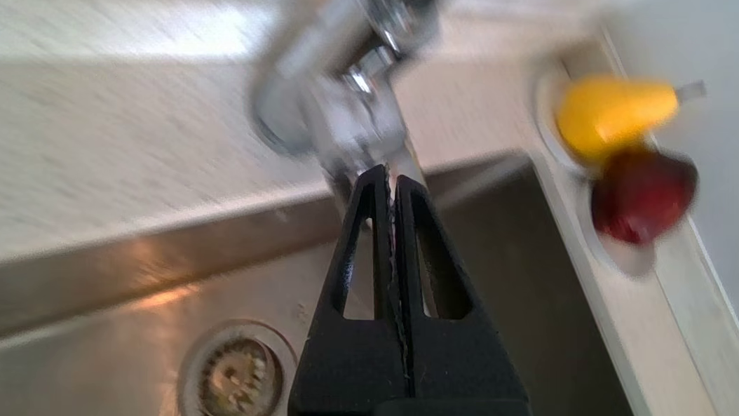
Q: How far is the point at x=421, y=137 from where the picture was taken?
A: 34.9cm
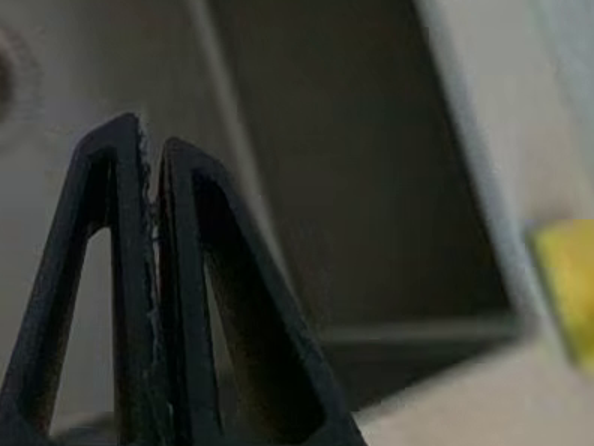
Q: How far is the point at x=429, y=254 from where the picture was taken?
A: 74.3cm
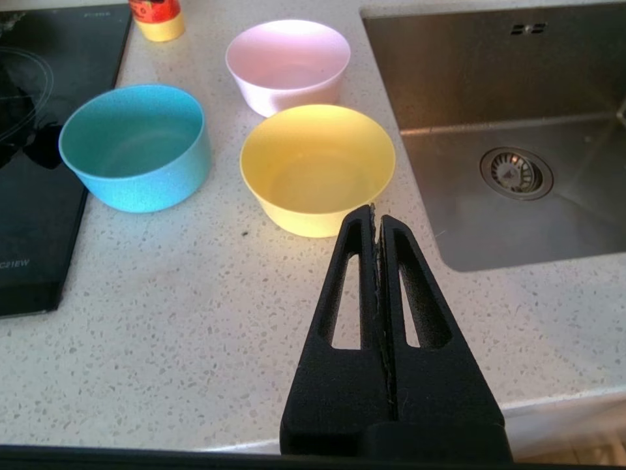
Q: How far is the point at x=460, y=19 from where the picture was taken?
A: 58.1cm
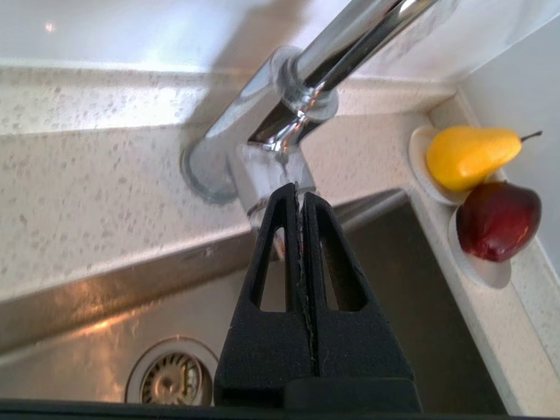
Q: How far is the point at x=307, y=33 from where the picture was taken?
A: 25.8cm
